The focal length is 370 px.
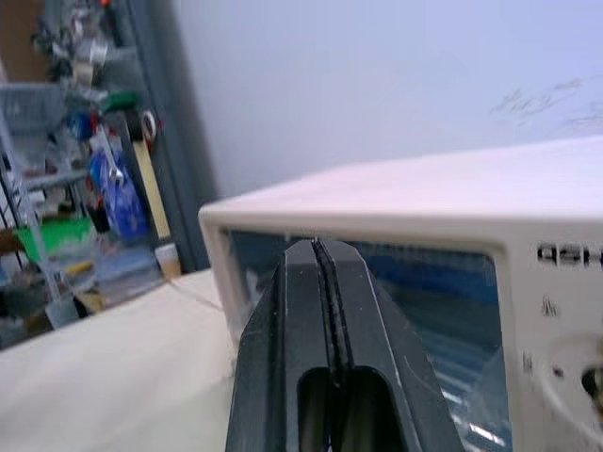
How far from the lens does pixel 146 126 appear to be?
1.071 meters

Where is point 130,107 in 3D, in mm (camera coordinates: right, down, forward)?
(-487, -345, 1081)

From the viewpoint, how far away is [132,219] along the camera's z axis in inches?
48.91

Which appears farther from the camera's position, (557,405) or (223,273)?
(223,273)

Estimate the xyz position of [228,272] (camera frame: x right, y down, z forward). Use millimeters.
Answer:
(-64, 44, 351)

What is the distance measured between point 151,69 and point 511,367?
108.8cm

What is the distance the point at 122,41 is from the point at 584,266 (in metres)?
1.182

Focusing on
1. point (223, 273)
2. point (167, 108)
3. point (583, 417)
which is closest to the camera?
point (583, 417)

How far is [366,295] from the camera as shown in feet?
0.229

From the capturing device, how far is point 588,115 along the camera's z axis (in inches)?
12.87

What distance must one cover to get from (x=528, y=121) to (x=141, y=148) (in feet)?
3.327

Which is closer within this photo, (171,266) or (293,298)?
(293,298)

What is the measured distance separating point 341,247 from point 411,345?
0.091ft

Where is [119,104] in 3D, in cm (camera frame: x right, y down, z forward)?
(-51.5, -35.2, 107.0)

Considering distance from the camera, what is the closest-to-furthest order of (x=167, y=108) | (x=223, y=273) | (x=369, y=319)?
1. (x=369, y=319)
2. (x=223, y=273)
3. (x=167, y=108)

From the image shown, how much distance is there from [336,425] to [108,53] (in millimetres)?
1298

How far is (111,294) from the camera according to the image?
45.02 inches

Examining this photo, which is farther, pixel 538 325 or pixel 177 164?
pixel 177 164

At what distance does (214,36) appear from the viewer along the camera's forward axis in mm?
851

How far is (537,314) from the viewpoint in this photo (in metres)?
0.138

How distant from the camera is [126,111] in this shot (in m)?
1.075

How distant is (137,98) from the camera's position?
3.481ft
